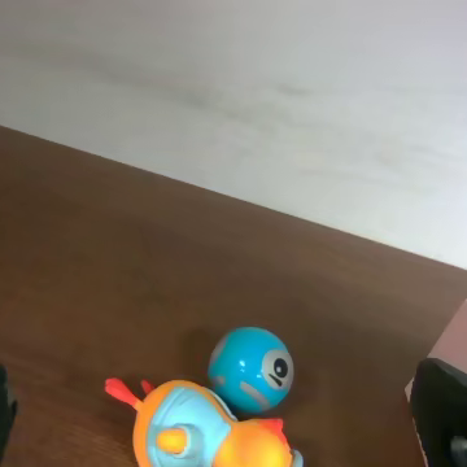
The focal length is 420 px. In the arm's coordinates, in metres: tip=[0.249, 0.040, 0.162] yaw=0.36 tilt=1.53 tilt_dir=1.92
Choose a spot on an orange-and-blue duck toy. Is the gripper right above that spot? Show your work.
Orange-and-blue duck toy: at (204, 435)
Spot straight below the gripper: below the picture
Offset right in the picture ≈ 0.024 m
Offset up in the picture ≈ 0.078 m
Picture right, in the arm's axes = (cos(yaw), sin(yaw)) = (cos(0.36), sin(0.36)) = (0.936, 0.352)
Picture up, in the arm's axes = (-sin(yaw), cos(yaw)) = (-0.352, 0.936)
Move = offset right × picture right + offset up × picture up = 0.024 × (0.936, 0.352) + 0.078 × (-0.352, 0.936) = (-0.005, 0.081) m
Target = tip + move = (0.249, 0.040) + (-0.005, 0.081) = (0.244, 0.121) m
Length of the move = √((-0.005)² + 0.081²) = 0.081 m
Lined up (within 0.02 m)? 0.081 ≥ 0.02, so no
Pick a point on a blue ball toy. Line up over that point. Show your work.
Blue ball toy: at (252, 370)
Spot straight below the gripper: below the picture
Offset right in the picture ≈ 0.053 m
Offset up in the picture ≈ 0.127 m
Picture right, in the arm's axes = (cos(yaw), sin(yaw)) = (cos(0.36), sin(0.36)) = (0.936, 0.352)
Picture up, in the arm's axes = (-sin(yaw), cos(yaw)) = (-0.352, 0.936)
Move = offset right × picture right + offset up × picture up = 0.053 × (0.936, 0.352) + 0.127 × (-0.352, 0.936) = (0.005, 0.138) m
Target = tip + move = (0.249, 0.040) + (0.005, 0.138) = (0.254, 0.178) m
Length of the move = √(0.005² + 0.138²) = 0.138 m
Lined up before the move (within 0.02 m)? 0.138 ≥ 0.02, so no
